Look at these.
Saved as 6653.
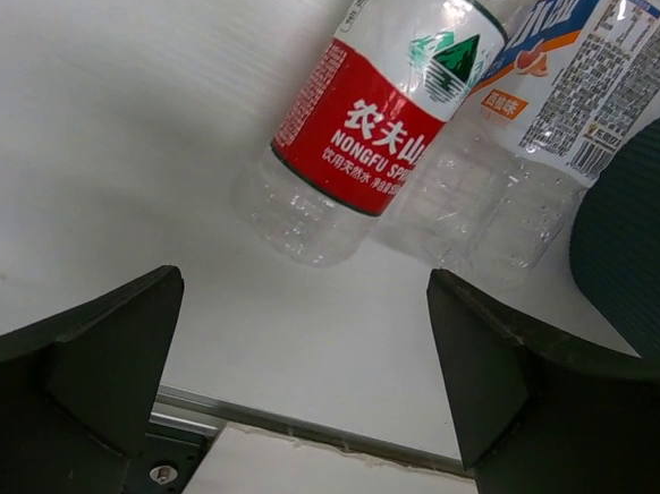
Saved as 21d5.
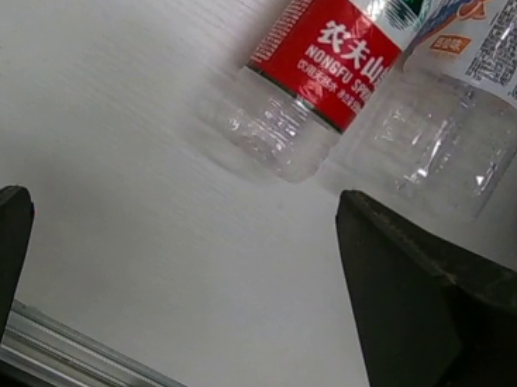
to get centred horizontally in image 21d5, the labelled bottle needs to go left.
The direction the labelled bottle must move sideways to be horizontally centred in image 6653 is left.
